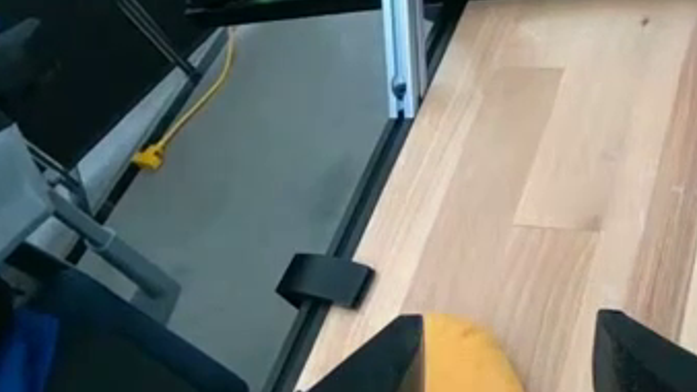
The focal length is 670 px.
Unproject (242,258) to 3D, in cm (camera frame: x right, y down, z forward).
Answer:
(-25.1, 15.5, 167.6)

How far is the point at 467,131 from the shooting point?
0.40m

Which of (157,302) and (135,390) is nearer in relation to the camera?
(135,390)

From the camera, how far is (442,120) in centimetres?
41.2

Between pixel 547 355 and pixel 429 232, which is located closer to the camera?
pixel 547 355

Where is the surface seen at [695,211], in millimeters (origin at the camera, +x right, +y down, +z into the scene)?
(162, 7, 291)

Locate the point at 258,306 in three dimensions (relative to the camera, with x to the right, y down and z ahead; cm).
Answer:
(-19.8, 25.3, 155.6)

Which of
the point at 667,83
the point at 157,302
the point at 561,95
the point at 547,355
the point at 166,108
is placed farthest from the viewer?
the point at 166,108

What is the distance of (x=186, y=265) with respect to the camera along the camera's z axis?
176.8cm

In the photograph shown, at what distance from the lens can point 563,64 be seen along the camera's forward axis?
38.8 centimetres

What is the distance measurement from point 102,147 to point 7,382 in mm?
1611

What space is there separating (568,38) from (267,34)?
1.96m

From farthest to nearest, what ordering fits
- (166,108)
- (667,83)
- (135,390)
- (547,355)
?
(166,108) → (135,390) → (667,83) → (547,355)

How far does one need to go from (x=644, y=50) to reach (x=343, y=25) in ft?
5.81

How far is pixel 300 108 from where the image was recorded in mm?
1933

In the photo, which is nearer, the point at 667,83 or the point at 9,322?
the point at 667,83

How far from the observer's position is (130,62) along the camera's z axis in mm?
2303

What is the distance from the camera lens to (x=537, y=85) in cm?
38.9

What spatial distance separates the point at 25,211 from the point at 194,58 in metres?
1.72

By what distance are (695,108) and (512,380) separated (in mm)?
172

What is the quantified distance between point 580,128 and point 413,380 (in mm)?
301

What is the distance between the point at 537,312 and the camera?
0.998ft

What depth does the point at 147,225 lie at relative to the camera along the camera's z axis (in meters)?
1.96
